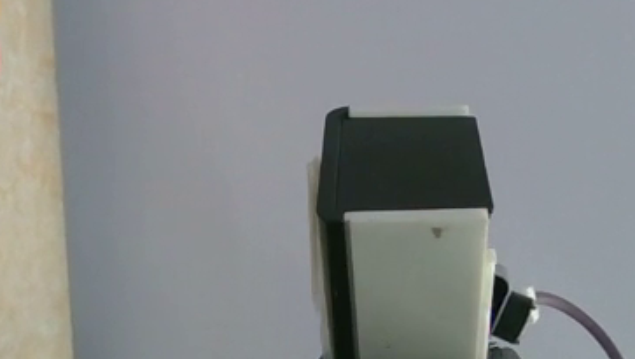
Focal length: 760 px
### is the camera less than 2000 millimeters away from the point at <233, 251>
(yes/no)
yes

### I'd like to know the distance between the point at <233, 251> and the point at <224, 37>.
Around 227 millimeters.

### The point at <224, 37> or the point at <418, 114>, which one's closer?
The point at <418, 114> is closest.

